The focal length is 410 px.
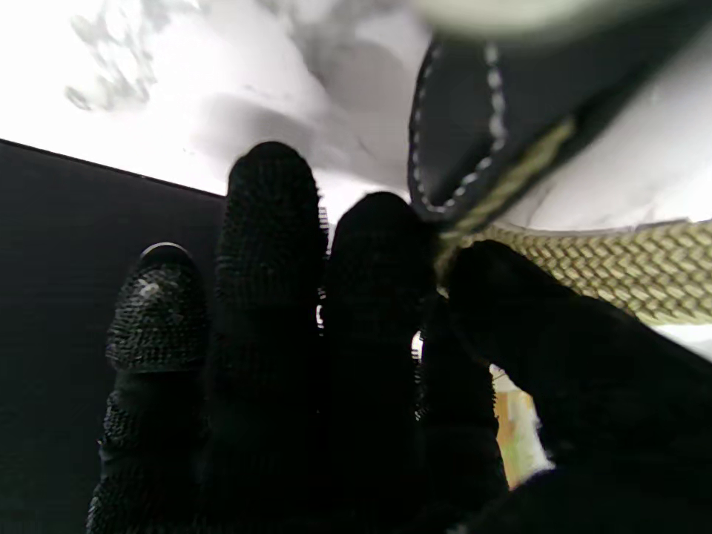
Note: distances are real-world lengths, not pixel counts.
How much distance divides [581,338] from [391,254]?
0.03m

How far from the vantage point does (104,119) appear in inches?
4.13

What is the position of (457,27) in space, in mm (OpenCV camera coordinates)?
(18, -42, 72)

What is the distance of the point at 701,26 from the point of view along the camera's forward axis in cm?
6.7

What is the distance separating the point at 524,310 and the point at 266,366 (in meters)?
0.05

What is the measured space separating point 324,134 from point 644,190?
0.295 ft

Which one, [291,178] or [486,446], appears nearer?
[291,178]

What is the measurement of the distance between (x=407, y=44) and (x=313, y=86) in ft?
0.07

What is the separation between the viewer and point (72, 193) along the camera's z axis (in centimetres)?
12.1

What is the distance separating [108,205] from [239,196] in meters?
0.07

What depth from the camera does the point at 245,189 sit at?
0.249 feet

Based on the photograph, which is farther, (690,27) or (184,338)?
(184,338)

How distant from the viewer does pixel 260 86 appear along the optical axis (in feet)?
0.29

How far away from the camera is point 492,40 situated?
7.3cm

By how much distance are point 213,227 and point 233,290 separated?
0.235 feet

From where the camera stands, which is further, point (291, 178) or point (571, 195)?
point (571, 195)

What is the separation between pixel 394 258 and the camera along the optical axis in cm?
7.6

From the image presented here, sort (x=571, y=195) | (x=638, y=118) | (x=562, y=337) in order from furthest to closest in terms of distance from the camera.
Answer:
1. (x=571, y=195)
2. (x=638, y=118)
3. (x=562, y=337)

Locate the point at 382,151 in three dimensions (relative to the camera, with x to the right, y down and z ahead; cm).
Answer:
(0.7, -3.1, 10.9)

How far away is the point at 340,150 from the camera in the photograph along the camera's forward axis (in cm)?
11.0

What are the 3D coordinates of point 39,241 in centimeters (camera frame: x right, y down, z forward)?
(-9.2, -0.8, 11.5)

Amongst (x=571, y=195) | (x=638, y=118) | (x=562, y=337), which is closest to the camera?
(x=562, y=337)

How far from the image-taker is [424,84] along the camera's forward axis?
0.09 m
